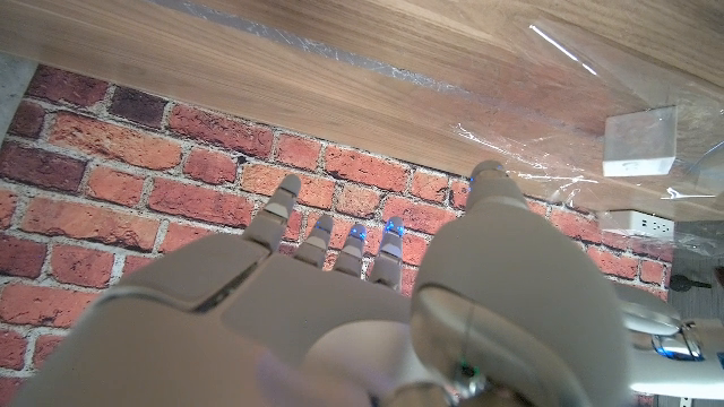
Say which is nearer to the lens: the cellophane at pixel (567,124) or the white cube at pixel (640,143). The white cube.
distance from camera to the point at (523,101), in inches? 11.6in.
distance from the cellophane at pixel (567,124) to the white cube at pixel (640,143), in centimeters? 7.4cm.
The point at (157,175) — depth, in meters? 0.472m.
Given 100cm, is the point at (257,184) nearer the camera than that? Yes.
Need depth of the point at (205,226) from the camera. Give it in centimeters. 48.4cm.
